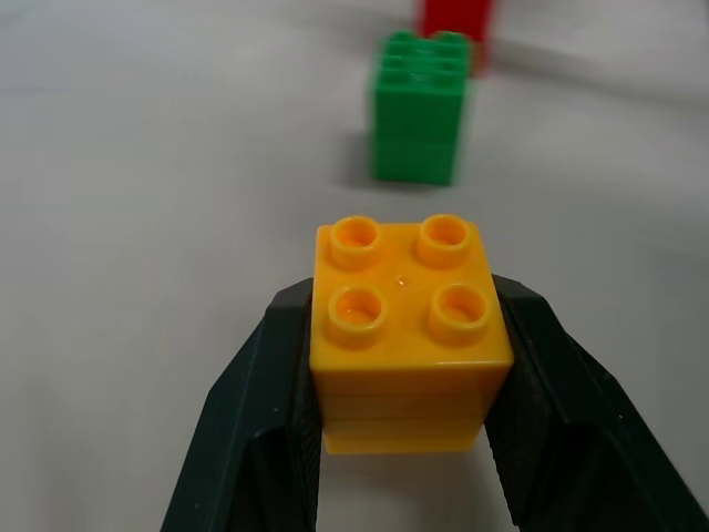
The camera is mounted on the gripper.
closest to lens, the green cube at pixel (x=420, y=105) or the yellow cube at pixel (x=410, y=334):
The yellow cube.
